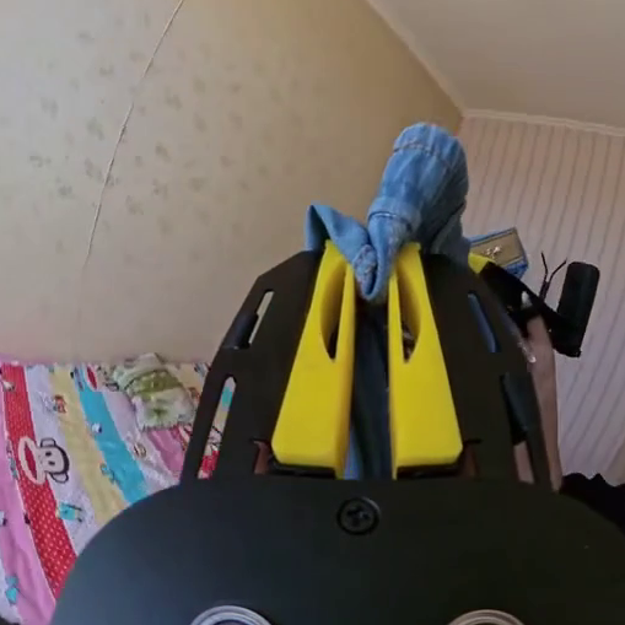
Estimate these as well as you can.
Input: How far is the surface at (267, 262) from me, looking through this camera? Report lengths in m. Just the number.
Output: 1.99
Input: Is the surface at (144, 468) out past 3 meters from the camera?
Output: no
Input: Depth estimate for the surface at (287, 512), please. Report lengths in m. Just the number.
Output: 0.06
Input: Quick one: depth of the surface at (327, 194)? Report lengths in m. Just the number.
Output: 1.99
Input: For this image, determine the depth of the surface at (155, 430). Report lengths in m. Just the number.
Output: 1.41
